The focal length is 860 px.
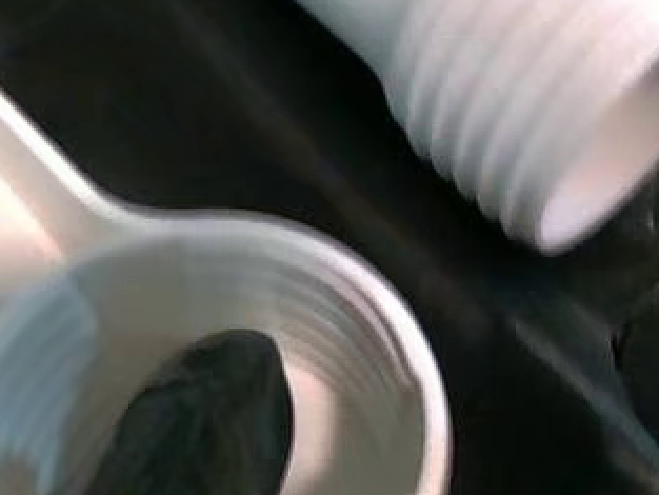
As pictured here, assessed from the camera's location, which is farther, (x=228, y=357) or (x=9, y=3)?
(x=9, y=3)

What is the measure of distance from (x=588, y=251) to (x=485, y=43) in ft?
0.147

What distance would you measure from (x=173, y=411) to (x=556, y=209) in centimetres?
6.6

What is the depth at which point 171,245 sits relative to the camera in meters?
0.128

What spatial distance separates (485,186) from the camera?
121 mm

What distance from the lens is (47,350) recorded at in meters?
0.112

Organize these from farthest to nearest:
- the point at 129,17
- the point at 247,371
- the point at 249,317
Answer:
the point at 129,17, the point at 249,317, the point at 247,371

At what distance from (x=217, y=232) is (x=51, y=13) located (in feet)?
0.232

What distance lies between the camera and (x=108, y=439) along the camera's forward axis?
7.3cm

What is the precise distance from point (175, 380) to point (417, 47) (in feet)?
0.213

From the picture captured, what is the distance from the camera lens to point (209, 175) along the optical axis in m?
0.153

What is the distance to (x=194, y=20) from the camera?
167mm

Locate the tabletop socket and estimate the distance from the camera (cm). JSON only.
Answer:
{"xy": [428, 430], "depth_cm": 10.7}

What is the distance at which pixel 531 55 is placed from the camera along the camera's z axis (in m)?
0.113

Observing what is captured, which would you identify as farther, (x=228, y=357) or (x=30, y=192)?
(x=30, y=192)

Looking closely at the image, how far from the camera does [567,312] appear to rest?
137mm

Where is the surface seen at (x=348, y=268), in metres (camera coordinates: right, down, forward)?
(0.003, 0.003, 0.124)

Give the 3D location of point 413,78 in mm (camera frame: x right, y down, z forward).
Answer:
(12, -24, 125)
